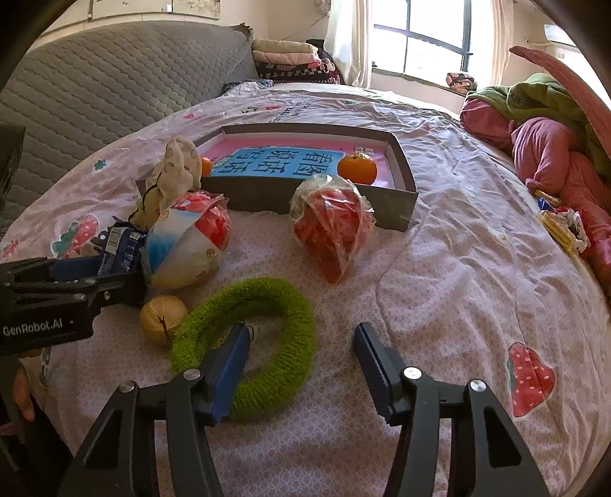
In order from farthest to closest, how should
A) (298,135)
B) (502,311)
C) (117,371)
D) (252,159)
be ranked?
(298,135), (252,159), (502,311), (117,371)

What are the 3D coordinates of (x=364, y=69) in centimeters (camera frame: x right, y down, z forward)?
(64.8, -210.3, 177.0)

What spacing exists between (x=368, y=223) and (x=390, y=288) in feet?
0.154

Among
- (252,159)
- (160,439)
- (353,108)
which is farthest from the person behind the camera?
(353,108)

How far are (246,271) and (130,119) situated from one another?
0.920 metres

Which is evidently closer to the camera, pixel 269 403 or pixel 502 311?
pixel 269 403

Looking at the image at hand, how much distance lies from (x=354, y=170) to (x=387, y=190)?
0.183 ft

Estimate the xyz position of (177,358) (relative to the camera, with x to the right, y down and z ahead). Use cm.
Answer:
(-6.1, 4.5, 9.7)

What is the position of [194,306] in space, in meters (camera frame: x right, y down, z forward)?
(-0.069, 0.025, 0.138)

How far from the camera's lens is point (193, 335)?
11.0cm

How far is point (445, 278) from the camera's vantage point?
5.97 inches

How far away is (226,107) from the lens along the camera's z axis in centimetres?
58.4

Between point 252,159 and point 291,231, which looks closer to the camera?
point 291,231

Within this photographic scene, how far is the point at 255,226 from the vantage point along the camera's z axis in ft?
0.610

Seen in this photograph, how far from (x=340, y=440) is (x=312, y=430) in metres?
0.014

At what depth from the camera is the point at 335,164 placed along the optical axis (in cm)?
27.6

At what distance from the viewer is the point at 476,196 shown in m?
0.258

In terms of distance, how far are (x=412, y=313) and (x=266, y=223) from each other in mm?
131

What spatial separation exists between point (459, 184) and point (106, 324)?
16.76 inches

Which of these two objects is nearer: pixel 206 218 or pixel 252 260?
pixel 206 218

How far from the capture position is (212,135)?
34.4 centimetres

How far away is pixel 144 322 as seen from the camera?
0.112 m

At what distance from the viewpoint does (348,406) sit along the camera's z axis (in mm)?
98
